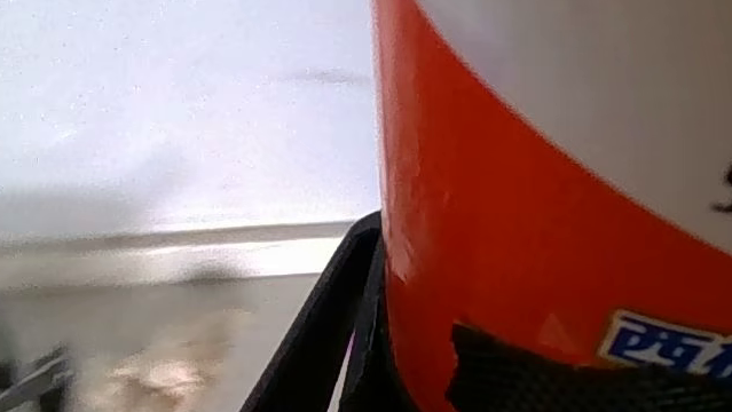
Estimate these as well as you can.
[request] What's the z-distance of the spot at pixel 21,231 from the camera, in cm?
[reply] Maybe 51.0 centimeters.
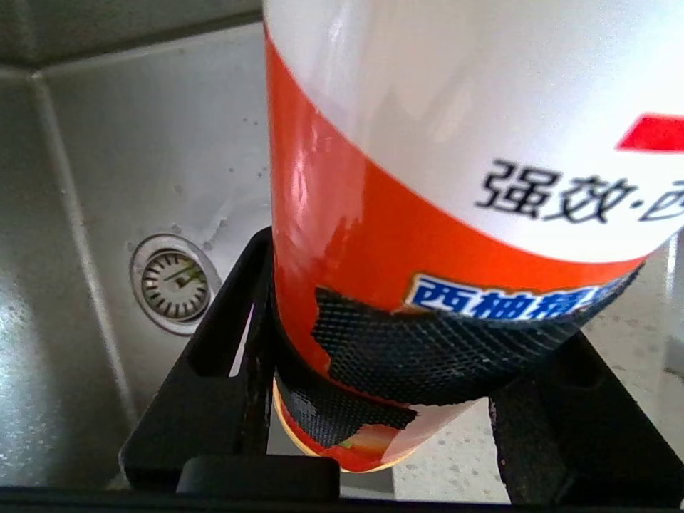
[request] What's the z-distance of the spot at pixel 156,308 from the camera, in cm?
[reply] Maybe 51.7 centimeters.
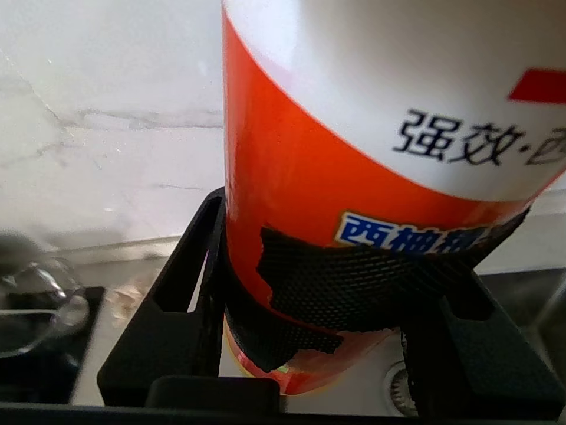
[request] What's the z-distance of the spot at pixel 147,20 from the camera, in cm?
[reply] Maybe 39.2 centimeters.
